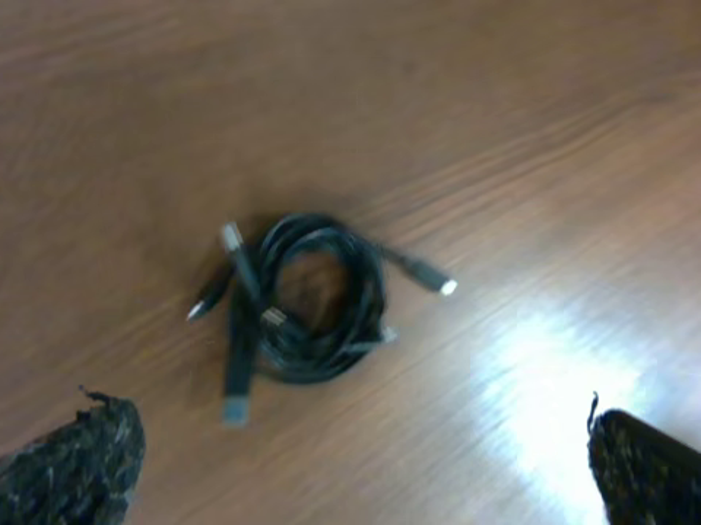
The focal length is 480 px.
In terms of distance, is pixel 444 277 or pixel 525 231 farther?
pixel 525 231

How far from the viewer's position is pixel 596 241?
1.201 feet

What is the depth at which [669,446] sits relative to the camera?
7.4 centimetres

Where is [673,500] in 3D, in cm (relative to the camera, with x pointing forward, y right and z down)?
(7.1, 5.1, 3.8)

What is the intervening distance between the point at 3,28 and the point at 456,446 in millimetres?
346

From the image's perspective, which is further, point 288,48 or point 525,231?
point 525,231

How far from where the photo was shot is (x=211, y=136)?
0.908 ft

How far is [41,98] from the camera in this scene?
251mm

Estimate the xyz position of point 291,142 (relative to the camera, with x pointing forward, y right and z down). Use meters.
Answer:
(0.292, -0.036, -0.074)

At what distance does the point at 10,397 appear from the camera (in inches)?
9.02

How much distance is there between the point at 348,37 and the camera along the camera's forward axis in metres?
0.316

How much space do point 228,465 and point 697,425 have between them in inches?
14.88

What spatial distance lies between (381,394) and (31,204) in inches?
8.42

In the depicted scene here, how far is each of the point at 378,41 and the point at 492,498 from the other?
316 millimetres

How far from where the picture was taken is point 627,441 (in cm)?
8.4

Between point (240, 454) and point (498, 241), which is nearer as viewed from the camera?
point (240, 454)

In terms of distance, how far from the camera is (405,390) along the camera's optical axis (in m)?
0.295

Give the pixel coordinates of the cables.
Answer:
[305,298]
